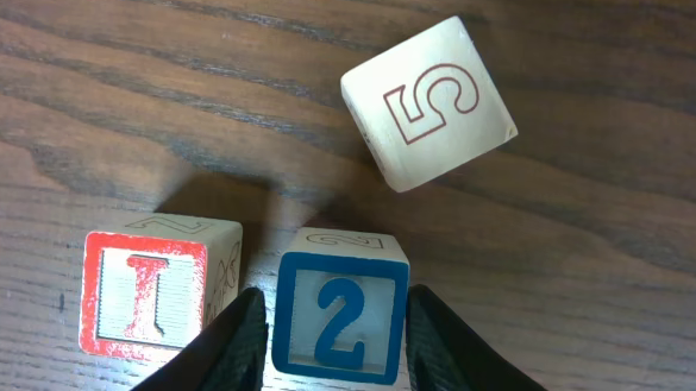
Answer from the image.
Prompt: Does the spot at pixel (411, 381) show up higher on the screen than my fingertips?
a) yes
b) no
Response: b

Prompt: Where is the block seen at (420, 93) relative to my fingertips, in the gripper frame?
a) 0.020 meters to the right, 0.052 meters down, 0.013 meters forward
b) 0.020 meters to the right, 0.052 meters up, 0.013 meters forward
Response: b

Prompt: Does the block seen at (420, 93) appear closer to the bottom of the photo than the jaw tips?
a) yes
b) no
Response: b

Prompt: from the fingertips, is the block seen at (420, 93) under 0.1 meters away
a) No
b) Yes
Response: b

